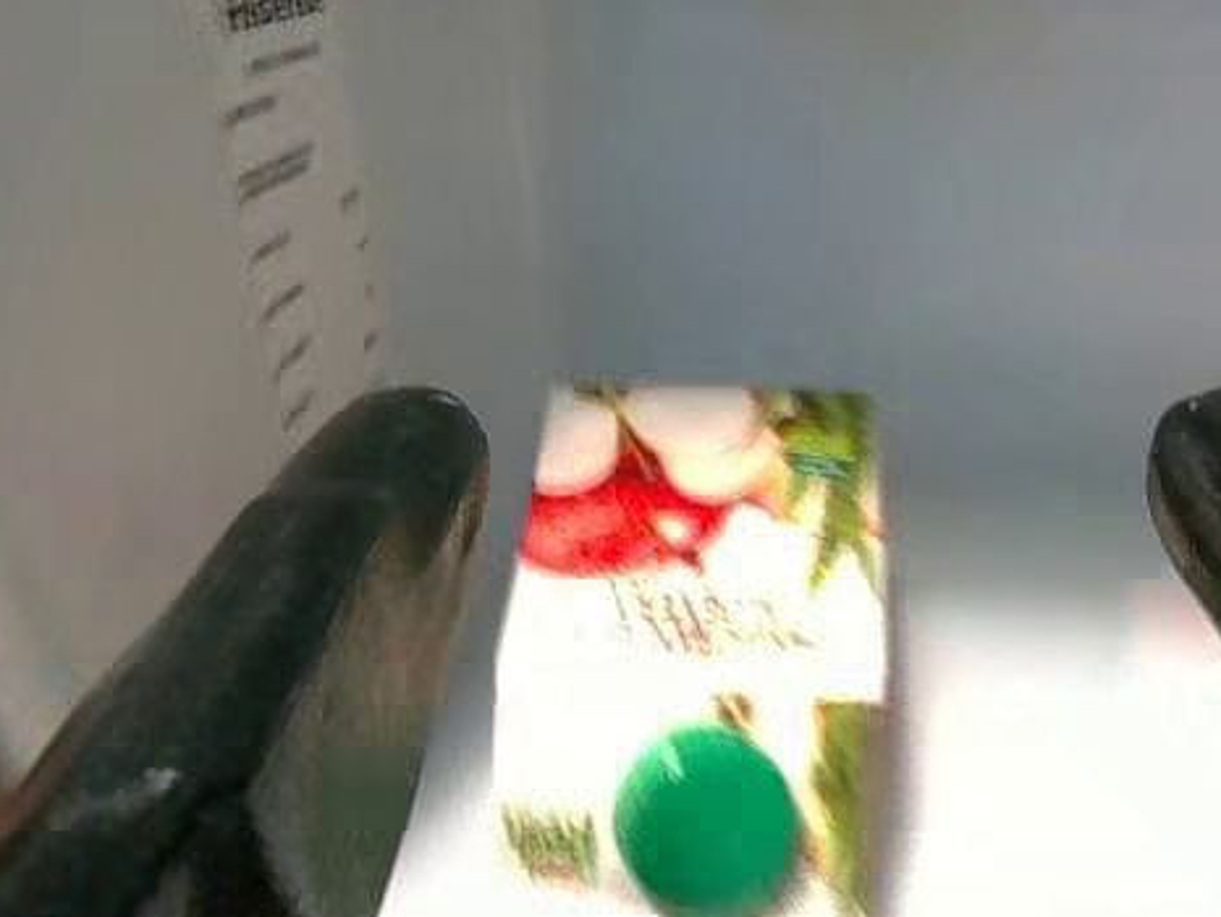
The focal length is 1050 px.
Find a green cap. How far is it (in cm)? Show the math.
Location: (703, 808)
Endpoints: (634, 875), (782, 777)
Apparent size = sqrt((782 - 634)^2 + (875 - 777)^2) = 178 px
Actual size: about 2.4 cm
Depth = focal length * actual size / apparent size = 1050 * 2.4 / 178 = 14.2 cm
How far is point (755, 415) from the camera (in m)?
0.201
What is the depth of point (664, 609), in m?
0.168
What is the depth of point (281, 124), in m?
0.182
